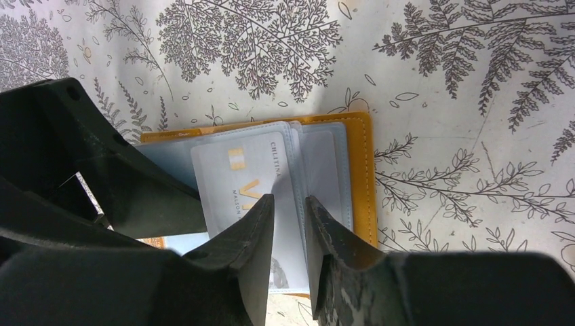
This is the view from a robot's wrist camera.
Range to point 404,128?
about 13 cm

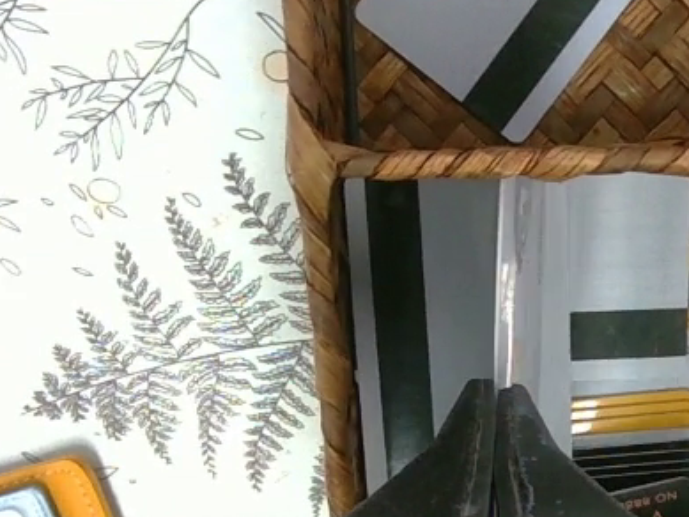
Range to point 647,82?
about 19 cm

